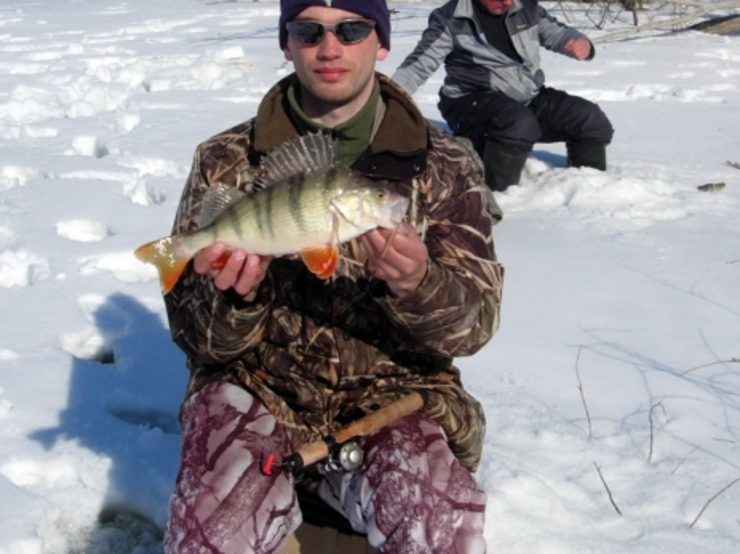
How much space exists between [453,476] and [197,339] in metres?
0.64

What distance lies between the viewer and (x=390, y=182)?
225cm

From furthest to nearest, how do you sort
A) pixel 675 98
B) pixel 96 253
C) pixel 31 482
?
pixel 675 98 > pixel 96 253 > pixel 31 482

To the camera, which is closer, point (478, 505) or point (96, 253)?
point (478, 505)

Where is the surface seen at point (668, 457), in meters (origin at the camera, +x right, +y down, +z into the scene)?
(0.85, 0.51, 2.82)

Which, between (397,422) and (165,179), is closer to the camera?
(397,422)

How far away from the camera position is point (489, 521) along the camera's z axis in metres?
2.55

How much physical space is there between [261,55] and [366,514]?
23.9ft

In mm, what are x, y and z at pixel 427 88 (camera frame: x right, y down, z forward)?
(440, -1449, 7456)

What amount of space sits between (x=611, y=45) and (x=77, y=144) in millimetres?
5595

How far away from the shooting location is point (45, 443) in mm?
2840

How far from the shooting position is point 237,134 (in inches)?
94.7

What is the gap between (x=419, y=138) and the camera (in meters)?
2.32

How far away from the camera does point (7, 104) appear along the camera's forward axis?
661 centimetres

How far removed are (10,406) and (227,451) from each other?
125 cm

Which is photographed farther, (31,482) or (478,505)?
(31,482)

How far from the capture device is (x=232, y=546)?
1.94 meters

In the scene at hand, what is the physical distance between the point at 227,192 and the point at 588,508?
1308 mm

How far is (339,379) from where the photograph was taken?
89.7 inches

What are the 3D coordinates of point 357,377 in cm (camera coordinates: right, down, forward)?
(-3, 23, 228)

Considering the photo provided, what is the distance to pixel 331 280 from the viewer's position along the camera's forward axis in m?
2.26

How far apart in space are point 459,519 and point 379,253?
58 cm

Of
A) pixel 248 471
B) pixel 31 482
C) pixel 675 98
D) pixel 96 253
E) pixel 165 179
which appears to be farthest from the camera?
pixel 675 98
